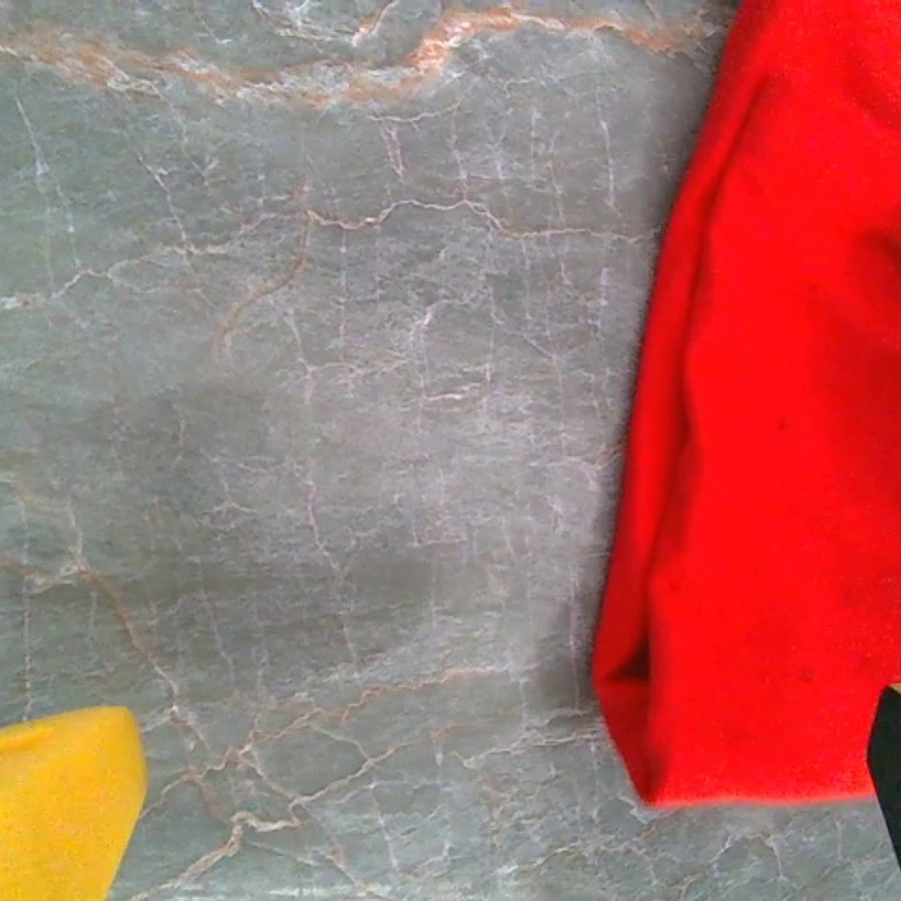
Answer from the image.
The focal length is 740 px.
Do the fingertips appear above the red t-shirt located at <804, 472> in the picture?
no
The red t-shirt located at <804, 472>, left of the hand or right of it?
right
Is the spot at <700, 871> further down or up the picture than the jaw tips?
down
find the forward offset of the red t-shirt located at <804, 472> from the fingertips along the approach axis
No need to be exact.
4 in
